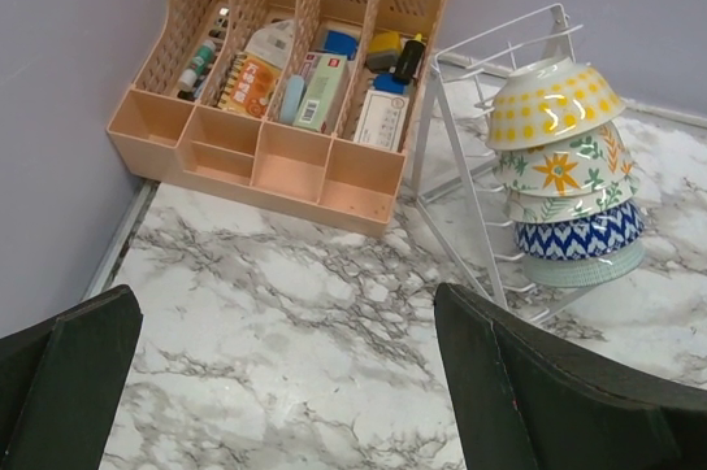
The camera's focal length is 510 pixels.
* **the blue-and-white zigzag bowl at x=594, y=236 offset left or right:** Right by 0.261 m
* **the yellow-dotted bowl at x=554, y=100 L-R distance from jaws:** Right by 0.210 m
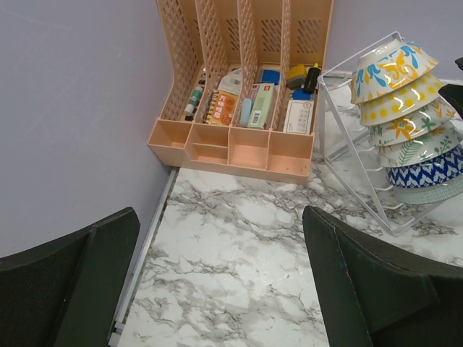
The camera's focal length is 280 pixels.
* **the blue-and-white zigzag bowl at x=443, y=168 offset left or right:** Right by 0.303 m
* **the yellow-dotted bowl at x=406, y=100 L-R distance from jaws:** Right by 0.238 m
